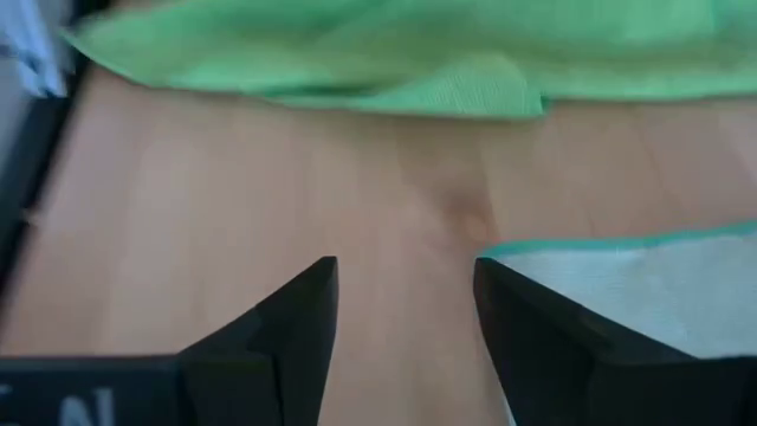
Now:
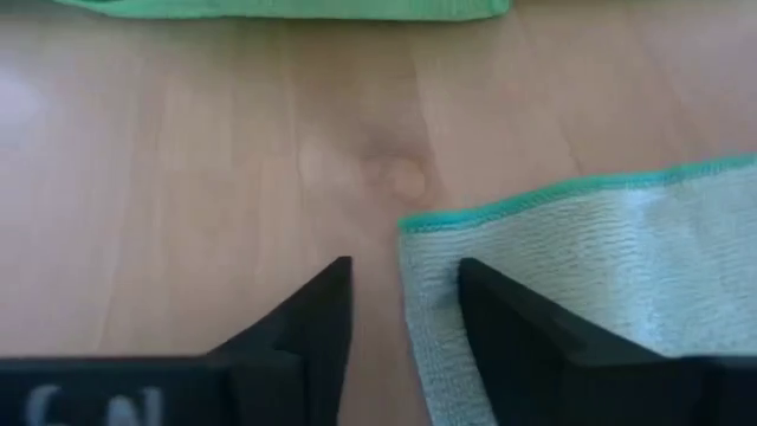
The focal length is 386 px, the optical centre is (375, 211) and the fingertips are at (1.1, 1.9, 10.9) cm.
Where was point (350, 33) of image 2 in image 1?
[438, 123]
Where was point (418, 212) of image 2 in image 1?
[482, 250]
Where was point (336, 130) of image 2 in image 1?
[428, 191]
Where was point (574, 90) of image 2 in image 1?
[590, 172]
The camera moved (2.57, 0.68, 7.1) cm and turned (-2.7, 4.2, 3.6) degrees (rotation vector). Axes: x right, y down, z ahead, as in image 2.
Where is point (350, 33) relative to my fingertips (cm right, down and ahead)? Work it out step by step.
Match in image 1: (438, 123)
Lens distortion: small
With the camera's turn undone = (438, 123) rotated by (2.7, -4.2, -3.6) degrees = (404, 102)
Shift in y = 102 - 33 = 69 px
Pixels from centre = 102 - 211 = -109 px
Depth = (focal length × move down - pixels from centre × move ahead) / shift = (386 × 0.68 - (-109) × 7.1) / 69 = (262.48 - (-773.9)) / 69 = 1036.38 / 69 = 15.0 cm
Right of the camera = (x - centre x) × depth / focal length = (350 - 375) × 15.0 / 386 = -1.0 cm
Down from the camera = (y - centre y) × depth / focal length = (33 - 211) × 15.0 / 386 = -6.9 cm
From the fingertips = (right, down, depth) - fingertips = (-1.0, -6.9, 15.0) - (1.1, 1.9, 10.9) = (-2.1, -8.8, 4.1) cm
Between the fingers? no
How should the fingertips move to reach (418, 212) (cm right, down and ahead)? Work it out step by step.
Match in image 1: (482, 250)
Lens distortion: small
With the camera's turn undone = (482, 250) rotated by (2.7, -4.2, -3.6) degrees = (453, 225)
Shift in x = 453 - 418 = 35 px
Pixels from centre = 453 - 375 = 78 px
Depth = (focal length × move right - pixels from centre × move ahead) / shift = (386 × 2.57 - 78 × 7.1) / 35 = (992.02 - 553.8) / 35 = 438.22 / 35 = 12.5 cm
Right of the camera = (x - centre x) × depth / focal length = (418 - 375) × 12.5 / 386 = 1.4 cm
Down from the camera = (y - centre y) × depth / focal length = (212 - 211) × 12.5 / 386 = 0.0 cm
From the fingertips = (right, down, depth) - fingertips = (1.4, 0.0, 12.5) - (1.1, 1.9, 10.9) = (0.3, -1.9, 1.6) cm
Between the fingers? no
